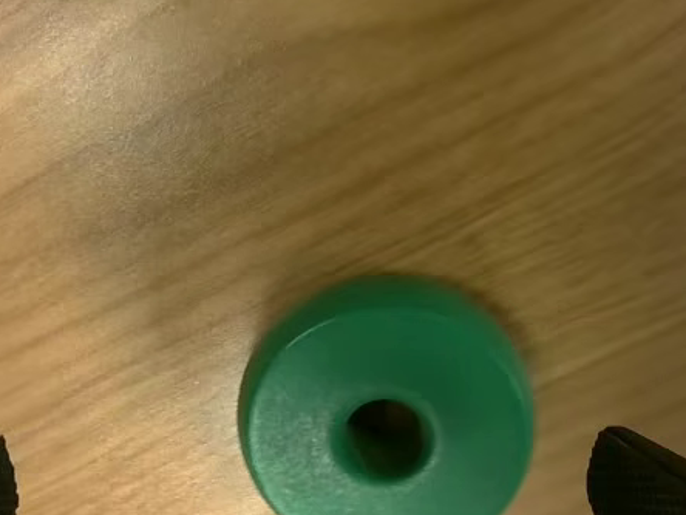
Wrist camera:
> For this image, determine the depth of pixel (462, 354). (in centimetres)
~11.0 centimetres
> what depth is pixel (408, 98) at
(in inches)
~4.7 inches
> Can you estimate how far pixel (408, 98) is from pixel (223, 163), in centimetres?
~3.9 centimetres
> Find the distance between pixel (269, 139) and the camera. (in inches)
~4.7 inches
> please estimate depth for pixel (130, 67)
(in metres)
~0.117 metres
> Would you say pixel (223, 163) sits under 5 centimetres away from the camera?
Nope
